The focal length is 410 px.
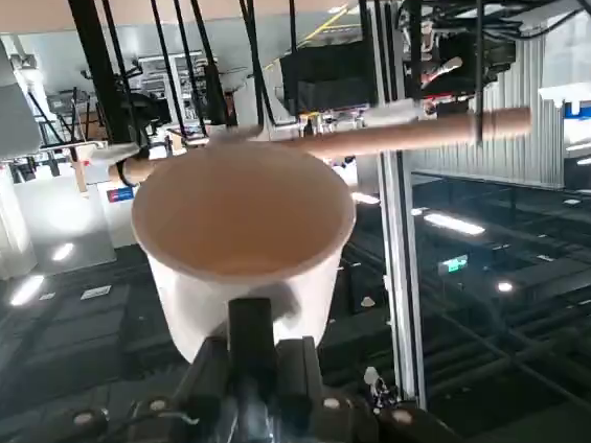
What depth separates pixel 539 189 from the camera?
6012 millimetres

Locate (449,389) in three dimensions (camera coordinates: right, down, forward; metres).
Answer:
(1.374, 1.503, 3.609)

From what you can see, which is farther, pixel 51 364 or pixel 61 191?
pixel 61 191

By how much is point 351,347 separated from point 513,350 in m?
1.614

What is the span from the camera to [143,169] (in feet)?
0.857

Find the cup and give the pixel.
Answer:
[245, 234]

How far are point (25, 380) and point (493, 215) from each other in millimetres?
6874

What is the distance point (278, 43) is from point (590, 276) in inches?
169.22

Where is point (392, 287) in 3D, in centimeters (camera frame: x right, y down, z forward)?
(16.4, 11.3, 68.8)

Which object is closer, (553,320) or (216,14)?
(216,14)

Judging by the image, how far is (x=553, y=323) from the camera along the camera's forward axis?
4172 millimetres

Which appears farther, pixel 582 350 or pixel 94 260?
pixel 94 260

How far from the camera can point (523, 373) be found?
3690 millimetres

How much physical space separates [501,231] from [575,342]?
1.960 meters

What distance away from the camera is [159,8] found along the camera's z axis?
47.0 cm

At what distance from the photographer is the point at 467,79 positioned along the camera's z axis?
4.786 m

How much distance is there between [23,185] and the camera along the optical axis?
247.71 inches

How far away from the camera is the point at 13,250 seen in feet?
20.162
